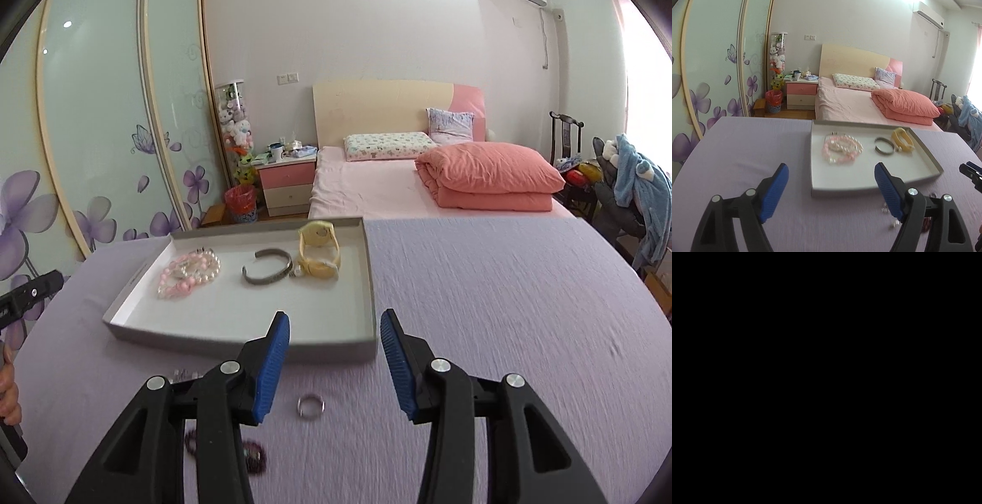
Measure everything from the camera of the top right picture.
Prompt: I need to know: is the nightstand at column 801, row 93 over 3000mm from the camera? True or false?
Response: false

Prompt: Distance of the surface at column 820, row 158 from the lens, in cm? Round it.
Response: Approximately 29cm.

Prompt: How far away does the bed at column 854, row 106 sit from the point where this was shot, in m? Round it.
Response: It's about 1.32m away.

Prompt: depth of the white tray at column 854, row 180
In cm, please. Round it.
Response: It's roughly 25cm from the lens.

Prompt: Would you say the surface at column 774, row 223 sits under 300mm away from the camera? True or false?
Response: true

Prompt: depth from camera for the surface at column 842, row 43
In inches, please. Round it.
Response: 73in or so.

